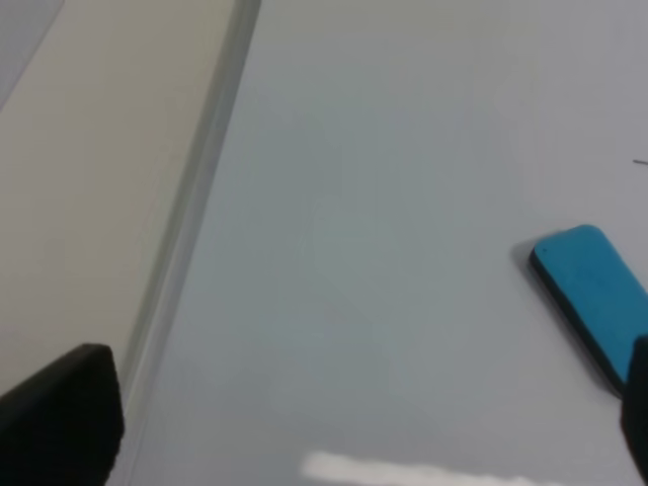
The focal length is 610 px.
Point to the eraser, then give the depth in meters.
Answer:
[597,300], 0.352 meters

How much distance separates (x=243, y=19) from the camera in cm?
52.4

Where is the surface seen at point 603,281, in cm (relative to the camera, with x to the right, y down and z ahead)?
(15.9, 2.0, 35.8)

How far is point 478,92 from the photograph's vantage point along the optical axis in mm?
460

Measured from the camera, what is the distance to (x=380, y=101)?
1.495 feet

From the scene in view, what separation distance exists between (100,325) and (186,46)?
10.20 inches

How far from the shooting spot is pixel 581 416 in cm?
32.4

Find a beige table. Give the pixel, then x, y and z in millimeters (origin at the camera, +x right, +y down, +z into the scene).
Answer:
[92,151], at (-164, -66, 428)

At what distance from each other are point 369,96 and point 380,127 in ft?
0.100

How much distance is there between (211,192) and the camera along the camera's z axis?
40.8 cm

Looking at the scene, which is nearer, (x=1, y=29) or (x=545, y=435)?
(x=545, y=435)

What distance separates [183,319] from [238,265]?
47mm

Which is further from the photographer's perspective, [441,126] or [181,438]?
[441,126]

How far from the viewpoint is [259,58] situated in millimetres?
481

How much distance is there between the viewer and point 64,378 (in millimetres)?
105

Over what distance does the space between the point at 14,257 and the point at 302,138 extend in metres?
0.200

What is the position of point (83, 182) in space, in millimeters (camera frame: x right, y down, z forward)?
(-163, -43, 410)

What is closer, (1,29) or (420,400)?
(420,400)

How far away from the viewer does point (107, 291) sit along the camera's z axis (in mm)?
360
